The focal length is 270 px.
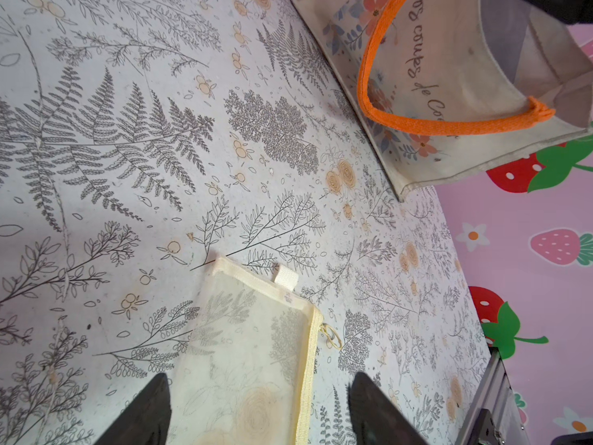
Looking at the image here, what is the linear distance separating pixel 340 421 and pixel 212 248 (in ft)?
0.598

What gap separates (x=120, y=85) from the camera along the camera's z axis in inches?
6.94

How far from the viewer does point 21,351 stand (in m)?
0.107

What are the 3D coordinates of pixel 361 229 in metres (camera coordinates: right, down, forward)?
(0.081, 0.009, 0.358)

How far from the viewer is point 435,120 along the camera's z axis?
0.329 meters

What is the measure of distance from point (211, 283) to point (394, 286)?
272 mm

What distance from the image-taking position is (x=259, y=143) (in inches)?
10.37

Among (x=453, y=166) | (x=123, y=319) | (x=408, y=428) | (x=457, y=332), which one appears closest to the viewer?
(x=408, y=428)

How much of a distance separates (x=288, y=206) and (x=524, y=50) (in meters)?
0.390

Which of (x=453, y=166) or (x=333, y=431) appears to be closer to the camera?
(x=333, y=431)

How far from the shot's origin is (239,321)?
191 mm

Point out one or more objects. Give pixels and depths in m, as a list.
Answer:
- cream pencil pouch [243, 325]: 0.193 m

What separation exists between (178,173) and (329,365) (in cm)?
20.3

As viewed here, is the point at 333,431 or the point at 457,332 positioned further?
the point at 457,332

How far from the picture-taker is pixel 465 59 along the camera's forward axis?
29.3cm

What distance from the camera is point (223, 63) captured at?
25.9cm

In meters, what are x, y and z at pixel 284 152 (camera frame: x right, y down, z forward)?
(-0.016, -0.068, 0.287)

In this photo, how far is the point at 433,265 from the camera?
500 mm
